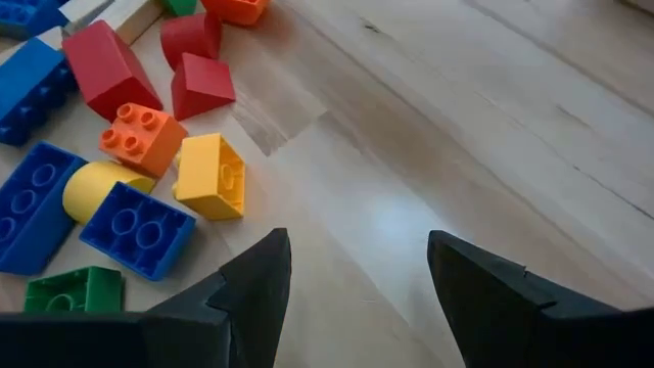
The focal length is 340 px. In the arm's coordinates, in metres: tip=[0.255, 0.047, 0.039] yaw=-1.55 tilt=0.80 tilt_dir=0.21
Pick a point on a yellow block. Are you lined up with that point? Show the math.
Yellow block: pixel (209, 177)
Spot straight below the gripper: (375, 269)
Offset right in the image ~ -0.068 m
Offset up in the image ~ 0.035 m
Image right, in the arm's axes = (cos(yaw), sin(yaw)) = (cos(-1.55), sin(-1.55)) = (0.021, -1.000)
Image up, in the arm's axes = (-sin(yaw), cos(yaw)) = (1.000, 0.021)
Move = offset right * image right + offset up * image up = -0.068 * (0.021, -1.000) + 0.035 * (1.000, 0.021) = (0.034, 0.069) m
Target = tip + move = (0.255, 0.047) + (0.034, 0.069) = (0.289, 0.116) m
Length of the move = sqrt(0.034**2 + 0.069**2) = 0.077 m
Lined up (within 0.02 m)? 0.077 >= 0.02, so no
